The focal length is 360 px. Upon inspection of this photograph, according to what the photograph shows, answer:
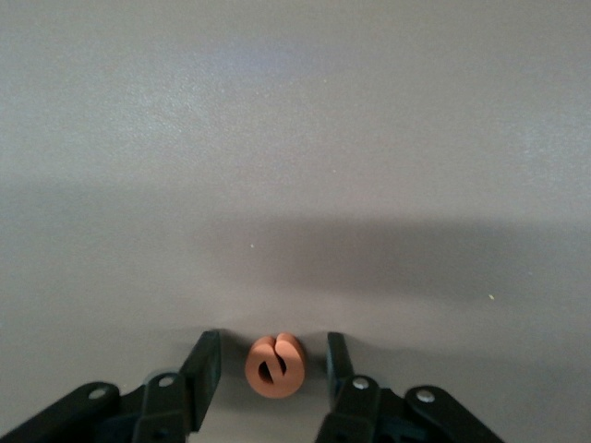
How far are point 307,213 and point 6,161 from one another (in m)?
0.137

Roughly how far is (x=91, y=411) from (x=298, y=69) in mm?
138

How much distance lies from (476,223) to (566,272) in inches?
1.65

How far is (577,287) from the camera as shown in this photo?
145 mm

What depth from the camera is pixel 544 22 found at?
0.137m

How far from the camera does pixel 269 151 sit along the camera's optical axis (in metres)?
0.149

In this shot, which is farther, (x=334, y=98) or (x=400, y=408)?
(x=334, y=98)

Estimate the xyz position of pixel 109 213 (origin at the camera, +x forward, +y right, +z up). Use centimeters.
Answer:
(15.7, -8.3, 0.4)

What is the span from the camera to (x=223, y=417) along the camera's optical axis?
0.533 feet

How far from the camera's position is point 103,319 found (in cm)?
16.2

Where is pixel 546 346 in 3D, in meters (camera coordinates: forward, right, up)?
(0.149, 0.104, -0.052)

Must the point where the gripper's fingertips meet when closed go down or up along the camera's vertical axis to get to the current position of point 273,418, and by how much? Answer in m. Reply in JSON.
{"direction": "down", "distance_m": 0.029}

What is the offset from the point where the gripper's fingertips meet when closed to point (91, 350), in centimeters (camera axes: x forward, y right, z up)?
(0.0, -8.4, 0.1)

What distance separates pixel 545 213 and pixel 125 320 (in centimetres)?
18.6

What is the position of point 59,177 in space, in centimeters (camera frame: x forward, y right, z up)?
(15.7, -10.6, 2.0)

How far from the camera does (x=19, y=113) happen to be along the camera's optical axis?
15.6cm

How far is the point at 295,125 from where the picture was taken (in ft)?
0.484

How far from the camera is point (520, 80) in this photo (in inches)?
5.49

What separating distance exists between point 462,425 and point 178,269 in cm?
12.0

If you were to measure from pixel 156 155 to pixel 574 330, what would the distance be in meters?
0.191

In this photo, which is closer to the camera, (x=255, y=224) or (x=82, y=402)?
(x=82, y=402)

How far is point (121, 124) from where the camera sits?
153 millimetres

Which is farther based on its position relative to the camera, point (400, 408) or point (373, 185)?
point (373, 185)

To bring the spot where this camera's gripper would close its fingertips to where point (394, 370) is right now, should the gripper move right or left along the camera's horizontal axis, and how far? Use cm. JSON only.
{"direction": "right", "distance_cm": 5.3}

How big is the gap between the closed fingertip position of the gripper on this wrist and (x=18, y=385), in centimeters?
12.3
